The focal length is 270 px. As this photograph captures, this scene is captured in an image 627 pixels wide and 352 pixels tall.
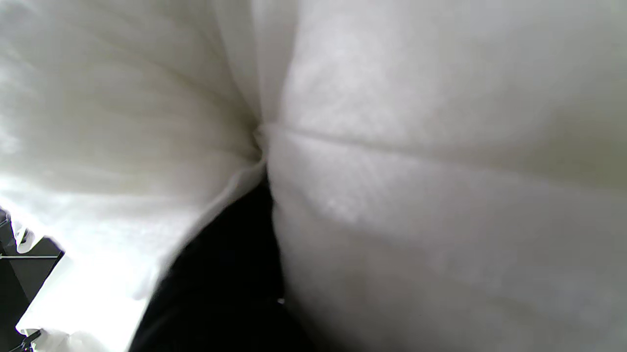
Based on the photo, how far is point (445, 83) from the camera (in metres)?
0.071

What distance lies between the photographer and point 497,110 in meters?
0.069

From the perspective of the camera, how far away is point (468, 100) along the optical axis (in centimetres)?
7.0

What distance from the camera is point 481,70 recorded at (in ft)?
0.226

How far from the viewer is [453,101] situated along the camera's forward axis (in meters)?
0.071

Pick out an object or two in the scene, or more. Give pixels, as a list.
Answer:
- pillow [392, 147]

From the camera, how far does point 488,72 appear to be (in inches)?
2.69

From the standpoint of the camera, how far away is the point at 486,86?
6.9 cm
